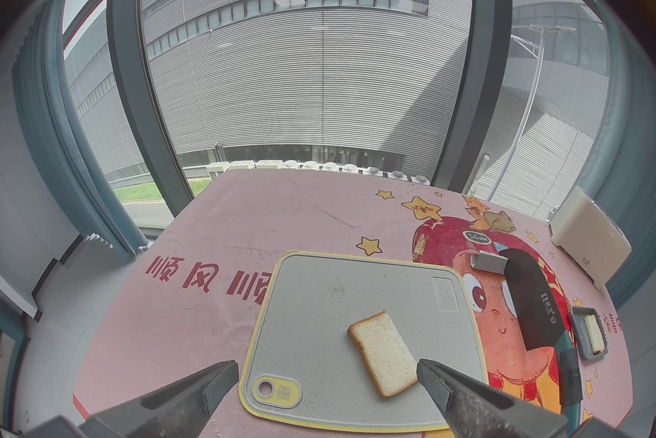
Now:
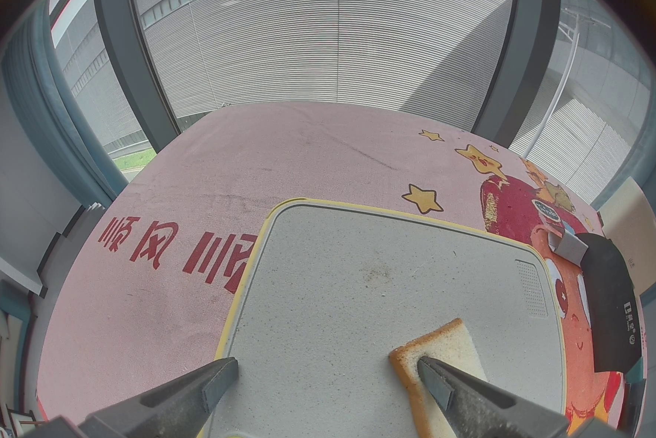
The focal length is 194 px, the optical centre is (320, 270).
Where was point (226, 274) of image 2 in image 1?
[255, 294]
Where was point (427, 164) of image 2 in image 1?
[377, 219]
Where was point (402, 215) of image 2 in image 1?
[354, 257]
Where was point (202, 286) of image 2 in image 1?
[241, 301]
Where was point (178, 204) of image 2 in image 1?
[214, 251]
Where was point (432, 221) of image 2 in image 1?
[372, 259]
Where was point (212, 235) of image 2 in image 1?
[243, 272]
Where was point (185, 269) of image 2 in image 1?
[228, 292]
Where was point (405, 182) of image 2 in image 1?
[359, 235]
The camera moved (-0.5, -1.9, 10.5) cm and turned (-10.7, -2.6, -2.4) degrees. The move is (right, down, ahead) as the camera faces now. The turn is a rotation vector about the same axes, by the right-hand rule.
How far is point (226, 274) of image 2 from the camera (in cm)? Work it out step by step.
Match in image 1: (255, 294)
Lens distortion: small
With the camera's turn undone = (255, 294) rotated by (10.7, 2.6, 2.4) degrees = (265, 255)
Parallax in x = 265 - 226 = 39 px
Pixels from centre = 265 - 320 = -55 px
Depth = (focal length · move right - pixels from centre · move ahead) / parallax = (194 · (-0.5) - (-55) · 10.5) / 39 = (-97 - (-577.5)) / 39 = 480.5 / 39 = 12.3 cm
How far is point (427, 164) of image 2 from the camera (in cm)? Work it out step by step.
Match in image 1: (377, 219)
Lens distortion: too large to triangulate
Estimated depth ≈ 18.1 cm
